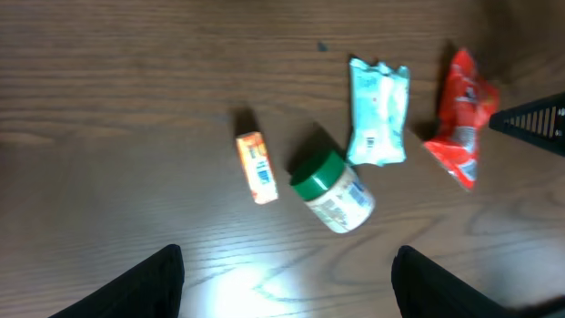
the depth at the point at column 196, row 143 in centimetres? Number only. 34.4
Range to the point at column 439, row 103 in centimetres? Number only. 41.9
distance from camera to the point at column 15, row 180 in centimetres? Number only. 30.4
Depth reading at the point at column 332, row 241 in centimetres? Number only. 39.8
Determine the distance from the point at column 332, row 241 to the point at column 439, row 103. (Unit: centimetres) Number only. 24.8
